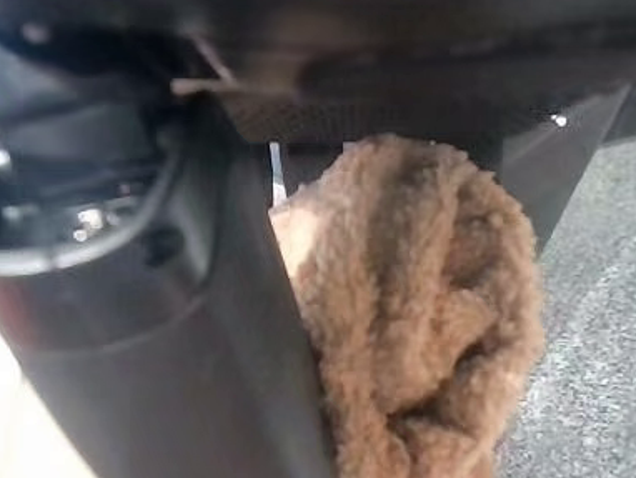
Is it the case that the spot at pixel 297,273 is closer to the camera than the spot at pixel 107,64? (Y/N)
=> N
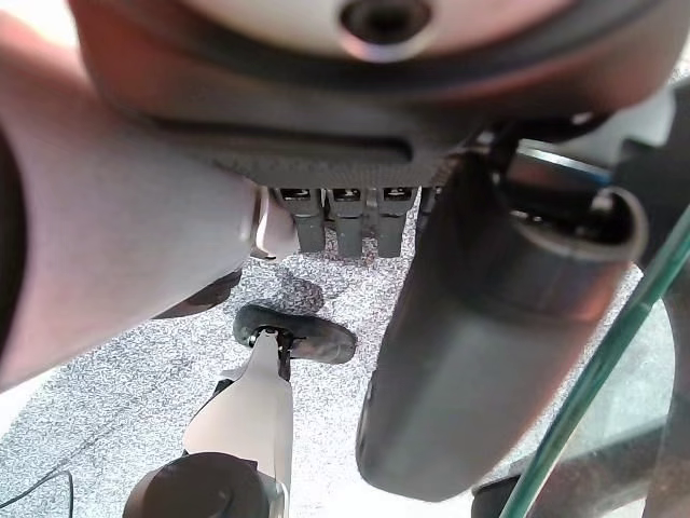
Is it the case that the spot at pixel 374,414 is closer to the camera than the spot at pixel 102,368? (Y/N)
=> Y
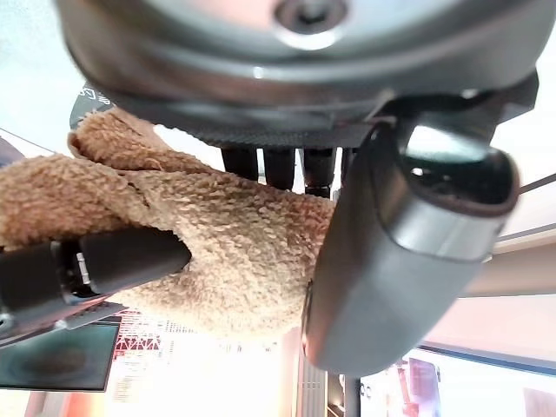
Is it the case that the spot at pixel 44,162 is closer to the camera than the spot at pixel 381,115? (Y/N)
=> N
